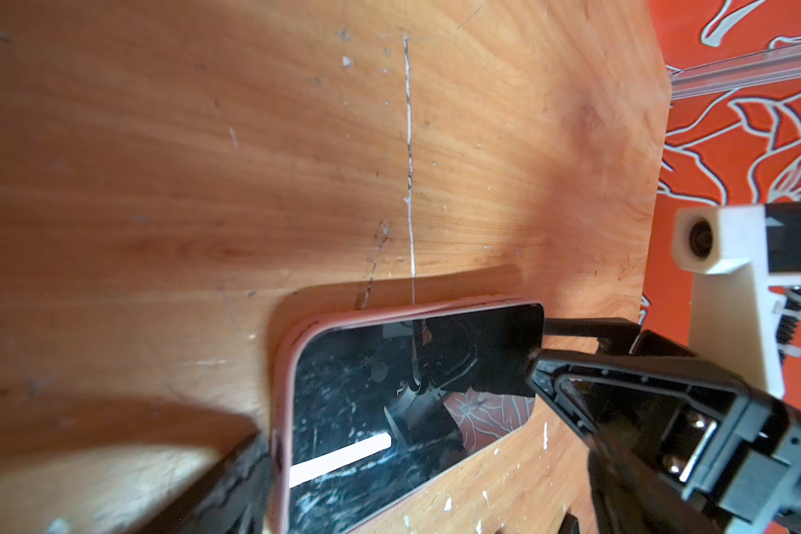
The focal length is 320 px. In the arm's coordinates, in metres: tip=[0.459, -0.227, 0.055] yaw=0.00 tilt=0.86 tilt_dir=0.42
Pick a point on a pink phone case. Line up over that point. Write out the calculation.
Pink phone case: at (310, 328)
Where the gripper would land: (366, 413)
Gap right in the picture ~ -0.017 m
Gap up in the picture ~ 0.033 m
Picture right, in the arm's axes = (cos(yaw), sin(yaw)) = (cos(0.00), sin(0.00)) = (1.000, 0.000)
Picture up, in the arm's axes = (-sin(yaw), cos(yaw)) = (0.000, 1.000)
Move = gap right * picture right + gap up * picture up = -0.017 * (1.000, 0.000) + 0.033 * (0.000, 1.000) = (-0.017, 0.033) m
Goal = tip + move = (0.459, -0.227) + (-0.017, 0.033) = (0.442, -0.194) m
Distance to move = sqrt((-0.017)**2 + 0.033**2) = 0.037 m
Lined up before the move (within 0.02 m)? 0.037 >= 0.02, so no
